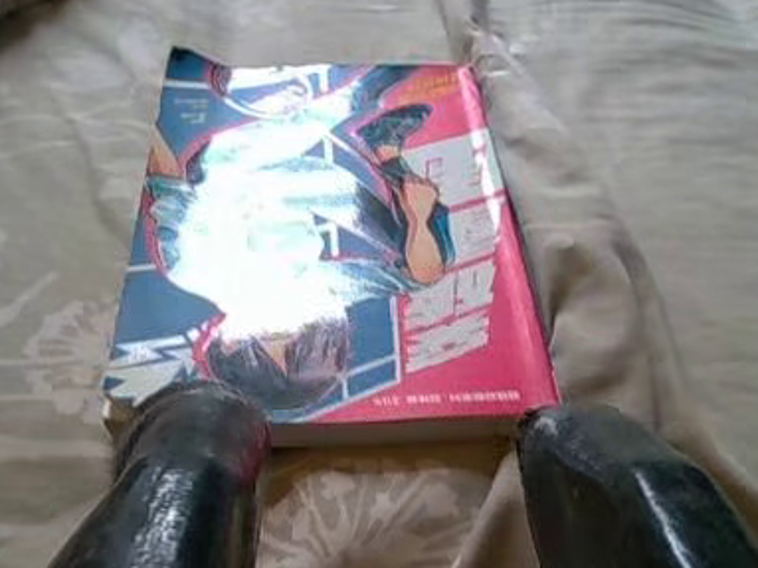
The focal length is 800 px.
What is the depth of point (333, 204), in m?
0.28
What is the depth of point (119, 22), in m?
0.35
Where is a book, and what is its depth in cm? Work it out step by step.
Position in the image: (317, 242)
Edges: (134, 232), (524, 251)
Span in the image = sqrt((524 - 134)^2 + (251 - 232)^2) = 390 px
True span ≈ 13.0 cm
Depth = focal length * true span / span in the image = 800 * 13.0 / 390 = 26.7 cm
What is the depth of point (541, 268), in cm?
26.8
